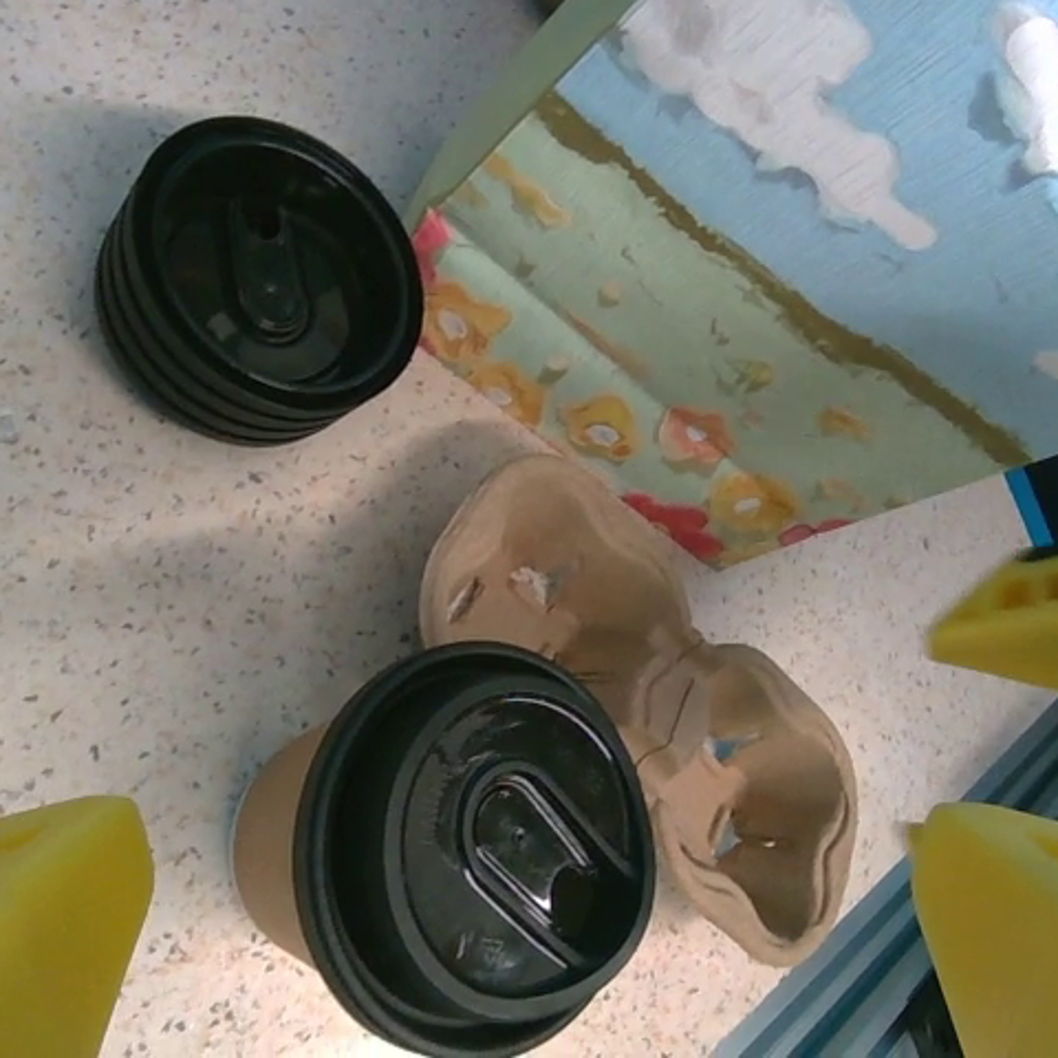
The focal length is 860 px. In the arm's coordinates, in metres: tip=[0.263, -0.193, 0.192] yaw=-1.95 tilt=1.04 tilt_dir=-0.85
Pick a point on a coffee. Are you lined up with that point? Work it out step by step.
Coffee: at (474, 847)
Going straight down, the gripper lands at: (117, 862)
Offset right in the image ≈ 0.047 m
Offset up in the image ≈ 0.003 m
Image right, in the arm's axes = (cos(yaw), sin(yaw)) = (cos(-1.95), sin(-1.95)) = (-0.370, -0.929)
Image up, in the arm's axes = (-sin(yaw), cos(yaw)) = (0.929, -0.370)
Move = offset right × image right + offset up × image up = 0.047 × (-0.370, -0.929) + 0.003 × (0.929, -0.370) = (-0.015, -0.045) m
Goal = tip + move = (0.263, -0.193) + (-0.015, -0.045) = (0.248, -0.238) m
Length of the move = √((-0.015)² + (-0.045)²) = 0.047 m
Lined up (within 0.02 m)? 0.047 ≥ 0.02, so no
